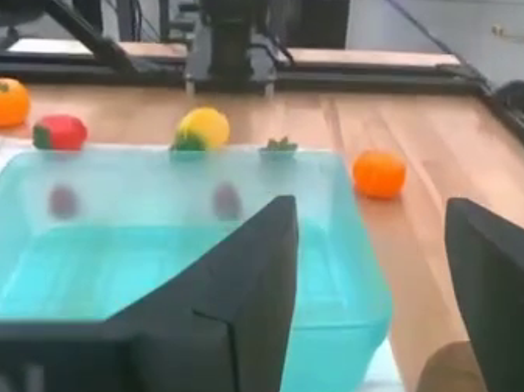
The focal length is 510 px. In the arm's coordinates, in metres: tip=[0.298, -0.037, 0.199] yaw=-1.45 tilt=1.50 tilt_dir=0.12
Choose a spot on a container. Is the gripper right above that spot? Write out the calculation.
Container: pixel (372, 288)
Where the gripper would land: below the image
Gap right in the image ≈ 0.035 m
Gap up in the image ≈ 0.143 m
Image right, in the arm's axes = (cos(yaw), sin(yaw)) = (cos(-1.45), sin(-1.45)) = (0.121, -0.993)
Image up, in the arm's axes = (-sin(yaw), cos(yaw)) = (0.993, 0.121)
Move = gap right * image right + gap up * image up = 0.035 * (0.121, -0.993) + 0.143 * (0.993, 0.121) = (0.146, -0.017) m
Goal = tip + move = (0.298, -0.037) + (0.146, -0.017) = (0.444, -0.054) m
Distance to move = sqrt(0.146^2 + (-0.017)^2) = 0.147 m
Lined up (within 0.02 m)? 0.147 >= 0.02, so no
